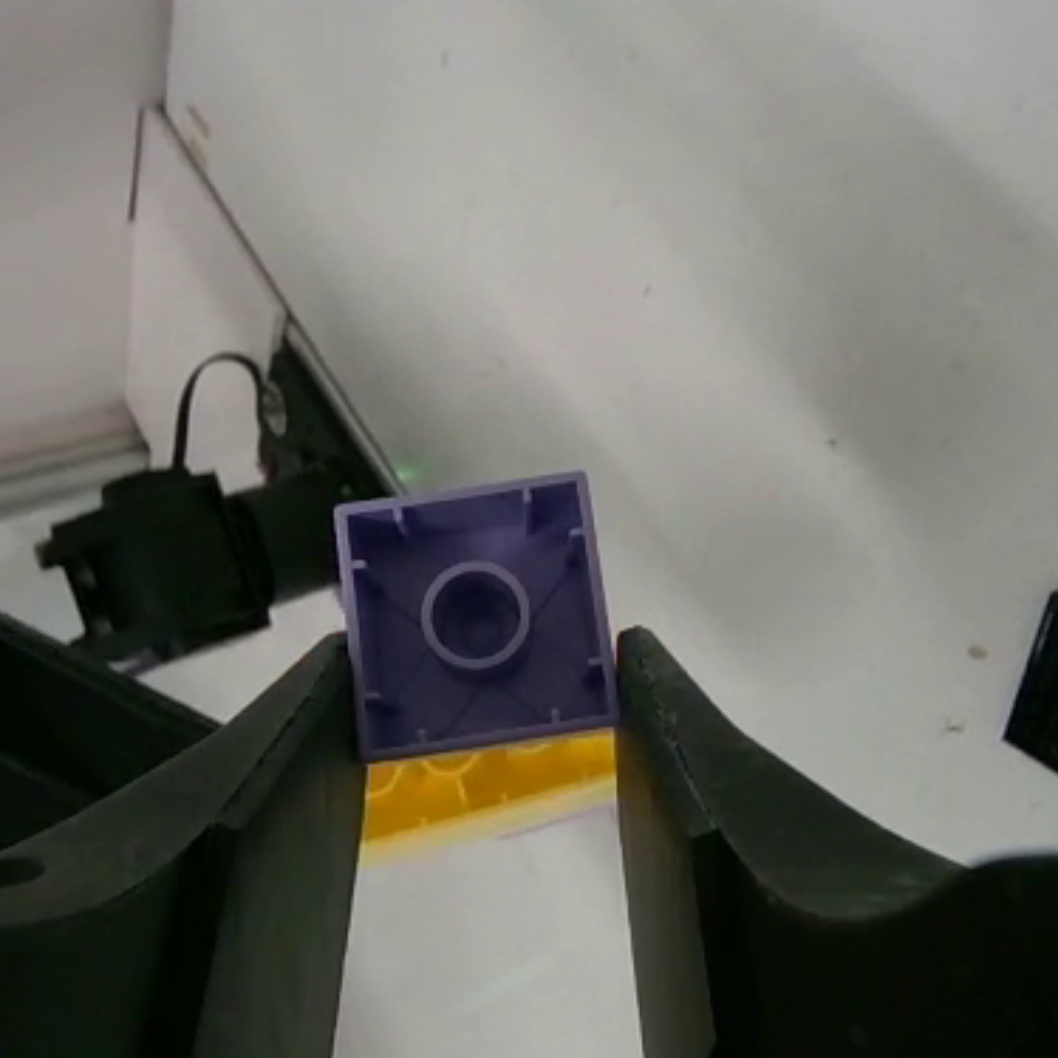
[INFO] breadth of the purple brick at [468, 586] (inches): 1.3
